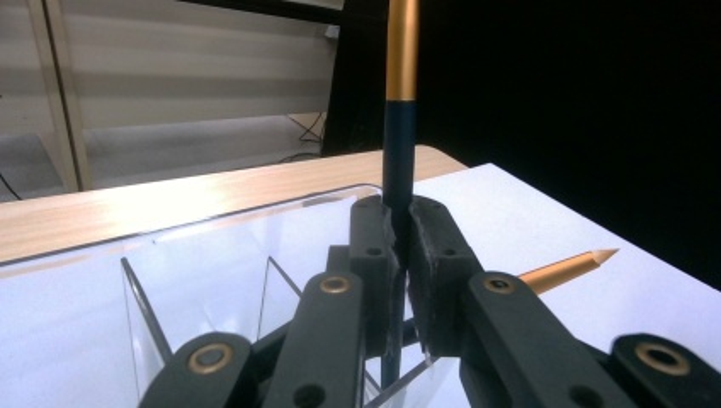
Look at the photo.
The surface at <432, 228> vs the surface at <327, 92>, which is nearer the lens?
I'd say the surface at <432, 228>.
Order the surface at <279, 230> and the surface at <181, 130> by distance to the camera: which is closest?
The surface at <279, 230> sits closer.
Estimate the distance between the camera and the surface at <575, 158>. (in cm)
About 94.7 cm from the camera.
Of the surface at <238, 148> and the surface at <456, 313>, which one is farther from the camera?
That's the surface at <238, 148>.
